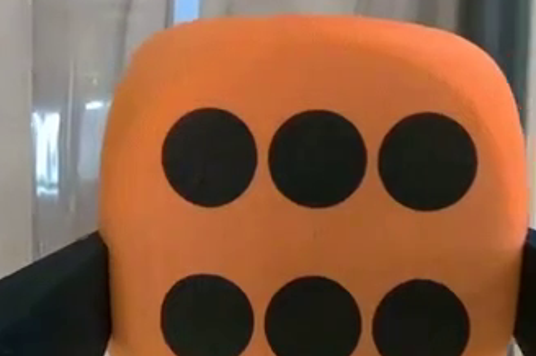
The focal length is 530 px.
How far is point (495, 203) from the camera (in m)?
0.089
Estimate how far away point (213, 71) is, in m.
0.088
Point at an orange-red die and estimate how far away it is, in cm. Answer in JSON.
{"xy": [312, 169], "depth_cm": 8.9}
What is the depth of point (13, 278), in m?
0.081
